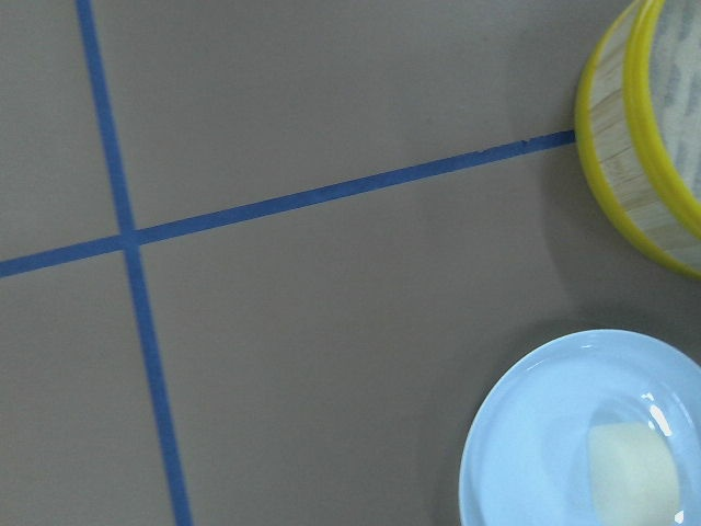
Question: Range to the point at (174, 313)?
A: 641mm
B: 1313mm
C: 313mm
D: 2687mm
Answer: C

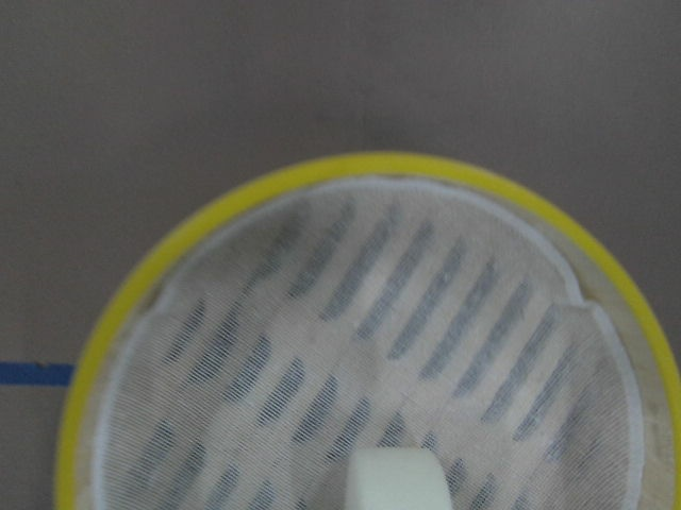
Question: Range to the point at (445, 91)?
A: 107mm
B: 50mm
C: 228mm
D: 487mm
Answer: C

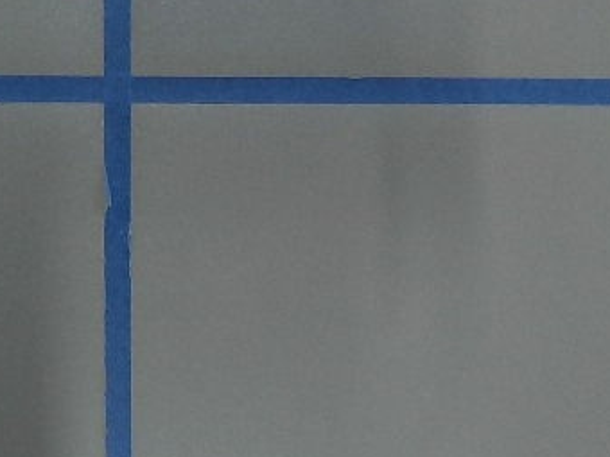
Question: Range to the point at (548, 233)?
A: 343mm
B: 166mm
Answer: A

